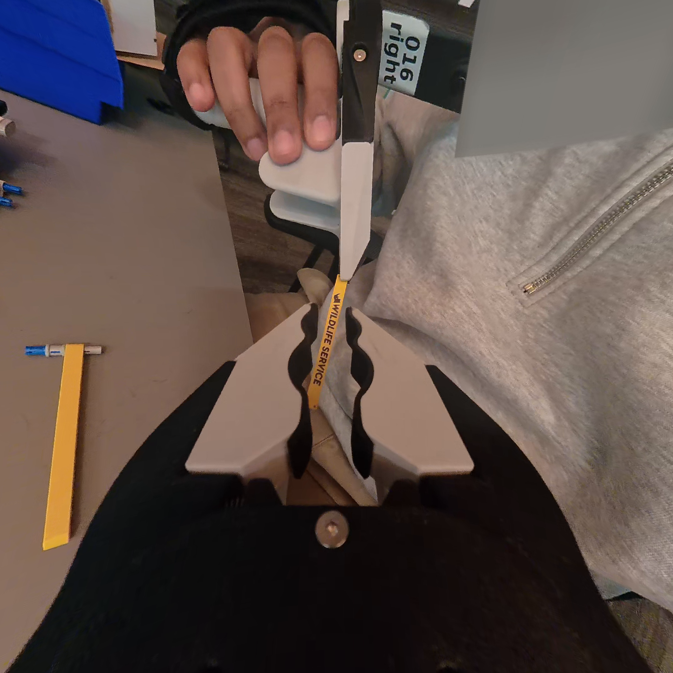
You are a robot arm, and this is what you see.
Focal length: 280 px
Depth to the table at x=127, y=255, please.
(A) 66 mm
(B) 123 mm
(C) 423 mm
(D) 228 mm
D

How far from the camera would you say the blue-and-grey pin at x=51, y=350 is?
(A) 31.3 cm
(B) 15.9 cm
B

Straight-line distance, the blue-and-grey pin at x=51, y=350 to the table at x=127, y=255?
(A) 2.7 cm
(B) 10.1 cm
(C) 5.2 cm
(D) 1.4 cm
B

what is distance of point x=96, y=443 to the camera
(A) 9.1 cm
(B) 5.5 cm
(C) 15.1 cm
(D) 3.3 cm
C

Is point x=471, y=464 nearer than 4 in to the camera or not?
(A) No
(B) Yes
B

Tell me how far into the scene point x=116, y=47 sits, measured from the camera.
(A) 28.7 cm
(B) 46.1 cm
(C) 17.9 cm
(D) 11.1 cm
A

